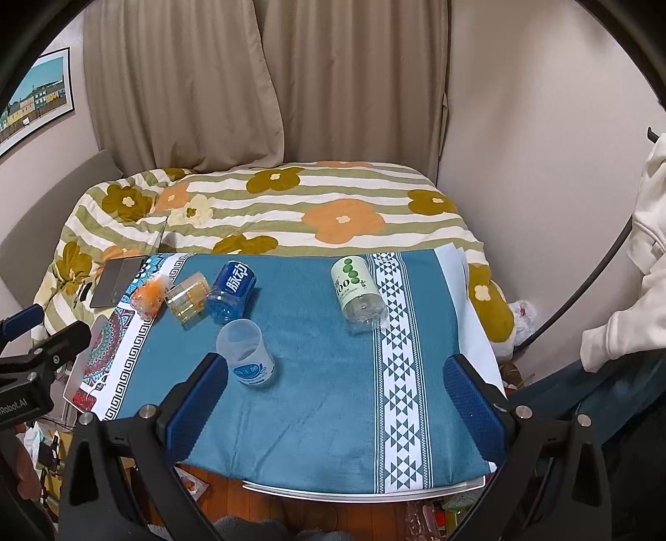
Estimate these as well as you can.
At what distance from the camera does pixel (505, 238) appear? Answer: I'd estimate 0.825 metres.
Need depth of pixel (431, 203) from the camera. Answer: Roughly 0.976 metres from the viewpoint.
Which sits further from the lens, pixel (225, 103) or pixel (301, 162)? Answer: It would be pixel (301, 162).
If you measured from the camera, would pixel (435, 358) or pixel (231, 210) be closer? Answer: I'd say pixel (435, 358).
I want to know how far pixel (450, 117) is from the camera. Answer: Pixel (450, 117) sits about 1.073 metres away.
